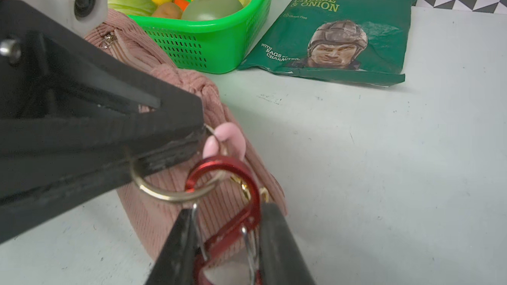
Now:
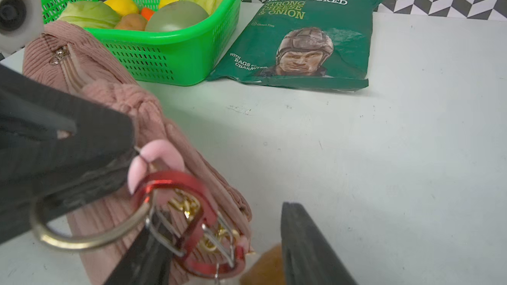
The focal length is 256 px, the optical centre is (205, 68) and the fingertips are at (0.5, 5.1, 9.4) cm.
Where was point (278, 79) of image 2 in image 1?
[310, 71]
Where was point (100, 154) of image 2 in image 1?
[182, 127]
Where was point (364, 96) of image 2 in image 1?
[399, 91]
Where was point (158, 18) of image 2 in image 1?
[193, 7]
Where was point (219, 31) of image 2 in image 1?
[252, 21]
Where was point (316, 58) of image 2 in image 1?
[349, 52]
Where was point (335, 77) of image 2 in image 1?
[369, 71]
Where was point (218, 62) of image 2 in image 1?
[249, 52]
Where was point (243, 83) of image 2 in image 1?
[274, 74]
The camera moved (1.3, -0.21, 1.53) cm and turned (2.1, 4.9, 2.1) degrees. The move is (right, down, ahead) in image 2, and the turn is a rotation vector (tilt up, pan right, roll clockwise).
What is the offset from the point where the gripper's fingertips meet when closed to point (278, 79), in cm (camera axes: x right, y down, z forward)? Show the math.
In image 1: (310, 71)
Lens distortion: small
With the camera's turn undone = (310, 71) rotated by (-2.1, -4.9, -2.1) degrees = (286, 77)
Parallax in x = 286 − 278 = 8 px, too small to triangulate
Depth ≈ 29.8 cm
Right of the camera ≈ 8.6 cm
Down from the camera ≈ 1.1 cm
From the fingertips = (right, down, depth) − fingertips = (8.6, 1.1, 29.8) − (0.5, 5.1, 9.4) = (8.1, -4.0, 20.4) cm
Between the fingers? no
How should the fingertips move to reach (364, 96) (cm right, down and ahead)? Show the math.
In image 1: (399, 91)
Lens distortion: small
With the camera's turn undone = (399, 91) rotated by (-2.1, -4.9, -2.1) degrees = (368, 93)
Parallax in x = 368 − 364 = 4 px, too small to triangulate
Depth ≈ 28.5 cm
Right of the camera ≈ 17.7 cm
Down from the camera ≈ 2.8 cm
From the fingertips = (right, down, depth) − fingertips = (17.7, 2.8, 28.5) − (0.5, 5.1, 9.4) = (17.2, -2.3, 19.1) cm
Between the fingers? no
